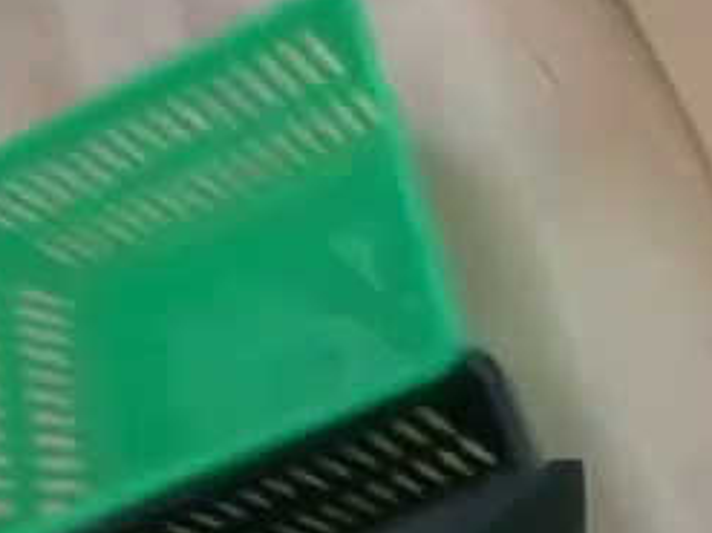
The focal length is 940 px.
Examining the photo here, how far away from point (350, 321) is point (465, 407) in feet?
0.246

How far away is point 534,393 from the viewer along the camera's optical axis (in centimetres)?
24.8

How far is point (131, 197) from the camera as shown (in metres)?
0.307

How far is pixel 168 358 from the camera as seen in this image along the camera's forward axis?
0.308 metres

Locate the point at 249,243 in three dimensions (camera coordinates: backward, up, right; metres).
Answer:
(-0.309, 0.007, -0.031)

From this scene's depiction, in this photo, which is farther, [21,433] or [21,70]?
[21,70]

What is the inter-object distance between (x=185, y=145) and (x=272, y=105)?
0.029m

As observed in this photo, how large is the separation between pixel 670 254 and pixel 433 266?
74mm

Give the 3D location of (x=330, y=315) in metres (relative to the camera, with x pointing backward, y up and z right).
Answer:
(-0.286, -0.015, -0.006)

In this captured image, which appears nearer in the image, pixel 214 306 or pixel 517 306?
pixel 517 306

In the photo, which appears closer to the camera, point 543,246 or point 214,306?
point 543,246

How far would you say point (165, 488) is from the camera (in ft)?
0.741

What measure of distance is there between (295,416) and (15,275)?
13.8cm

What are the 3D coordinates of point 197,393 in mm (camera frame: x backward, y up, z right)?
(-298, -39, -46)

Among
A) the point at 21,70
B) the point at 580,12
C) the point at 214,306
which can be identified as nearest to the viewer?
the point at 580,12

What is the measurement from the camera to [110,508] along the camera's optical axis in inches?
9.09

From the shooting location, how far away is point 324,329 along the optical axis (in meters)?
0.285

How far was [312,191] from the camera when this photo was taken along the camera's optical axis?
304mm

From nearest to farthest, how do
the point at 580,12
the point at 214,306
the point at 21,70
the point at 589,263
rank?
the point at 589,263 < the point at 580,12 < the point at 214,306 < the point at 21,70

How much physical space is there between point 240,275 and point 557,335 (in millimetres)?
105

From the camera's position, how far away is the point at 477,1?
0.992ft

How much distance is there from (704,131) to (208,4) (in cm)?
18.6

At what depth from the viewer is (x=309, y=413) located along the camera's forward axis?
213 millimetres
